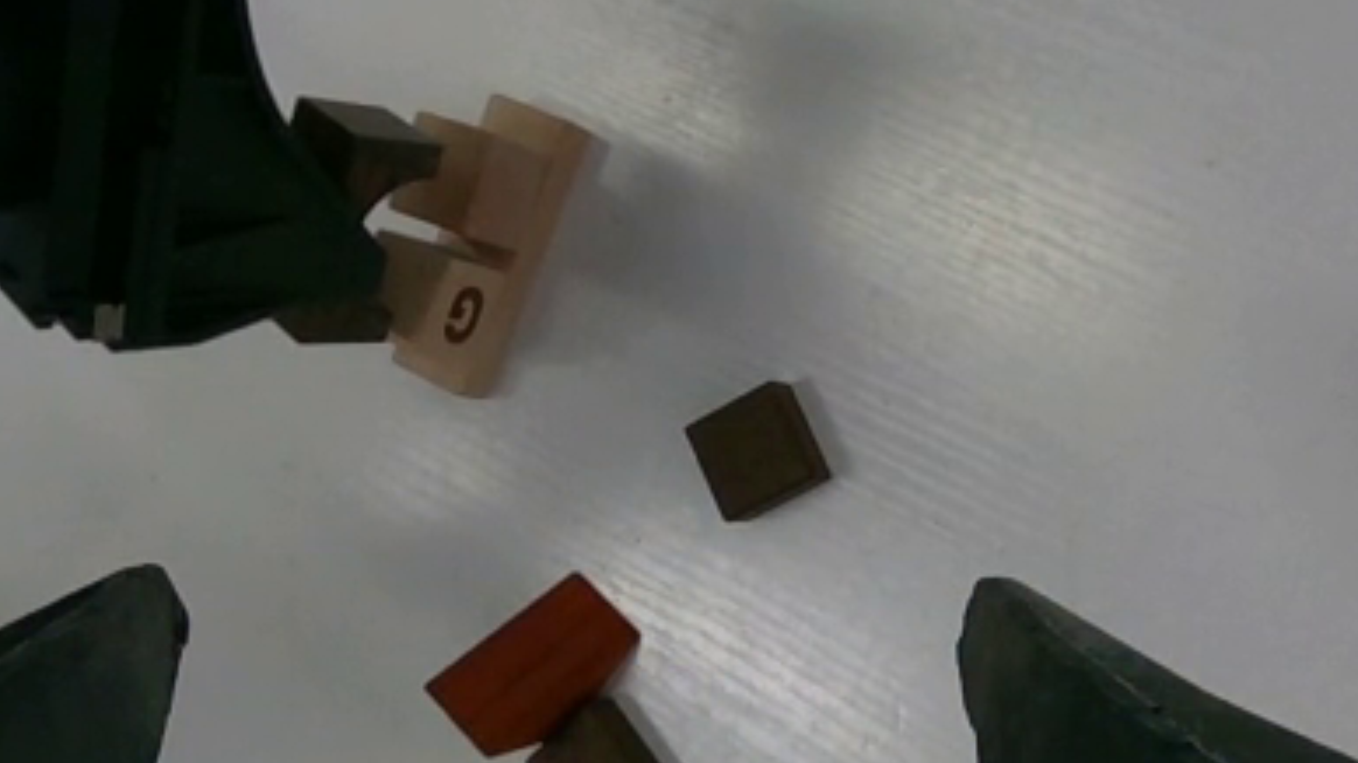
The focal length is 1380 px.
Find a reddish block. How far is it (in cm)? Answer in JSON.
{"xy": [565, 649], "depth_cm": 40.1}
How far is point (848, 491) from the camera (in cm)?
37.8
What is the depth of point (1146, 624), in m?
0.340
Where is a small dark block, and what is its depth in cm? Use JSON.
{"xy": [761, 456], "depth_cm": 37.6}
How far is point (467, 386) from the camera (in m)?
0.424
